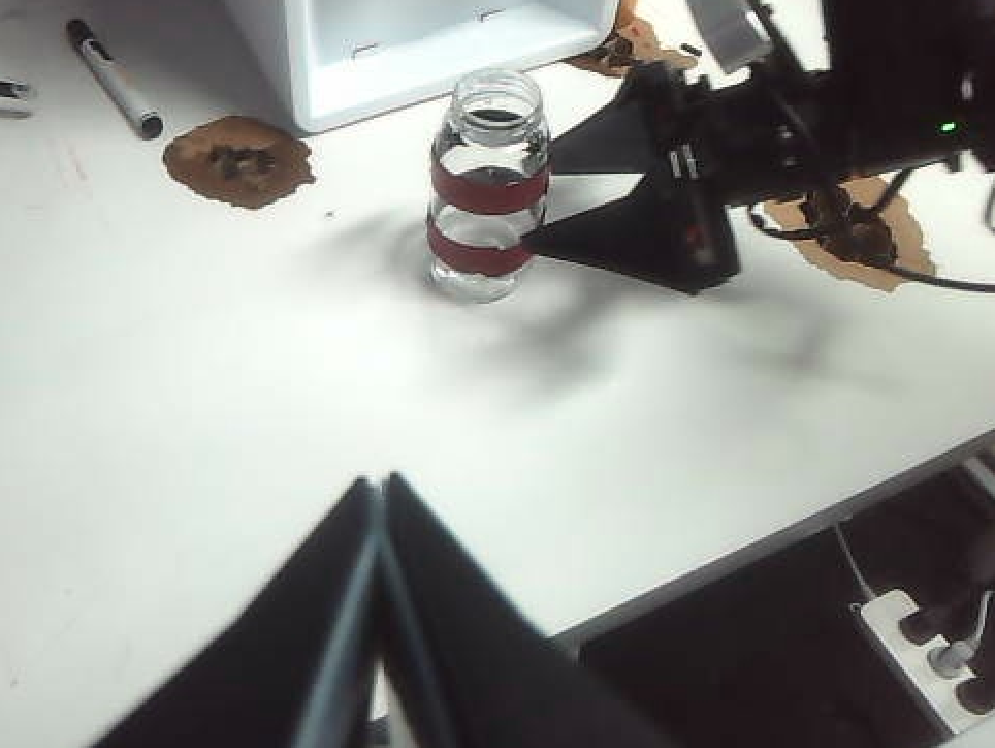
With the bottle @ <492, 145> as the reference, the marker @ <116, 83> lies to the left in the picture.
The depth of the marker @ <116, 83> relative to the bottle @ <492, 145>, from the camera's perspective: farther.
